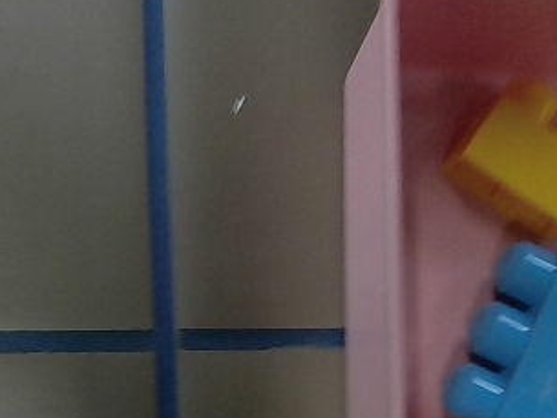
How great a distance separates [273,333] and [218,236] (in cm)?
5.5

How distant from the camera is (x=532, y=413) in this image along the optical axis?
393mm

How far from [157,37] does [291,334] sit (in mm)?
160

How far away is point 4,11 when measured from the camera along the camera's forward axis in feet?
1.347

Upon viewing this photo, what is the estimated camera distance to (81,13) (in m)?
0.416

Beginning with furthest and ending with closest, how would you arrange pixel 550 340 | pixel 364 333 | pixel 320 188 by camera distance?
1. pixel 320 188
2. pixel 550 340
3. pixel 364 333

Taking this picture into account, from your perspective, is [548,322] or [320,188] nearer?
[548,322]

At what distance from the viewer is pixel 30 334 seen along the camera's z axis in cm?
39.6

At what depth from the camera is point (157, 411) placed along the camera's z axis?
1.318ft

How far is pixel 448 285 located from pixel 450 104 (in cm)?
9.1

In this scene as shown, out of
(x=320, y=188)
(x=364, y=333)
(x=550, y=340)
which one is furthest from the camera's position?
(x=320, y=188)

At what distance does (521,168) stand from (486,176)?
0.016m

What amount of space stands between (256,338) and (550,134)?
17.2 centimetres

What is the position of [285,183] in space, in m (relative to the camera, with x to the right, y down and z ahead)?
(0.003, -0.012, 0.422)

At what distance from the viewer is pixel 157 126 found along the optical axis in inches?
16.37

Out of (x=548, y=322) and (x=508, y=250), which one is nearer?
(x=548, y=322)

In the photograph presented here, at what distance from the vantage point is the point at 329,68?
43.1 cm

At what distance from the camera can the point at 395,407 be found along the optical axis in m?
0.306

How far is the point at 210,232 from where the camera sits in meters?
0.415

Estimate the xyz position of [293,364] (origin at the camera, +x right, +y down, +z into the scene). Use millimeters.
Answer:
(7, 77, 414)

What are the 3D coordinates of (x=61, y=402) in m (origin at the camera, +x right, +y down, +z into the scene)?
(-0.104, 0.093, 0.396)

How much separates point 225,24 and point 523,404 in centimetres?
23.2

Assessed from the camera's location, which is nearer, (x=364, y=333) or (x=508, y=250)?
(x=364, y=333)
